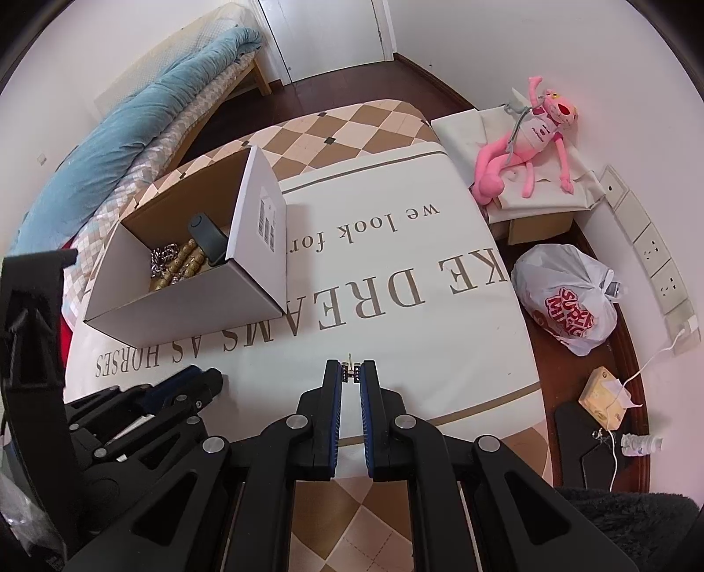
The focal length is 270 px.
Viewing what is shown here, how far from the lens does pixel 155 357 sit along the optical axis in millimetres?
201

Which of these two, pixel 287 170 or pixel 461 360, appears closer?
pixel 461 360

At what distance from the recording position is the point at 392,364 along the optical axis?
159mm

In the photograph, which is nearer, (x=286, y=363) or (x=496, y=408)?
(x=496, y=408)

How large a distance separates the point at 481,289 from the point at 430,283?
3.6 cm

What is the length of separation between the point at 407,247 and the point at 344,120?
0.749 feet

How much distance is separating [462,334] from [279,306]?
0.122 m

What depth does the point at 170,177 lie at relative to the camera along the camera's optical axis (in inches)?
14.17

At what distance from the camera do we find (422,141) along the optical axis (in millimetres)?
248

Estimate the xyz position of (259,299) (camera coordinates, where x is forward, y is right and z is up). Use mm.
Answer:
(165, -57, 0)

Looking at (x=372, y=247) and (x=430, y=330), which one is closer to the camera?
(x=430, y=330)

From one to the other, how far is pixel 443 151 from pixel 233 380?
0.934 ft

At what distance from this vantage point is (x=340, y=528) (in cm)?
11.9

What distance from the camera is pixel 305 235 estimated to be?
0.220 meters

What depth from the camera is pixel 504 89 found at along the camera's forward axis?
0.611 m

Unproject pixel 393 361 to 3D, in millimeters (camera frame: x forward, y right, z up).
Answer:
(160, 26, -37)

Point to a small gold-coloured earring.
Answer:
[351, 373]

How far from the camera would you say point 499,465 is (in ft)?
0.177
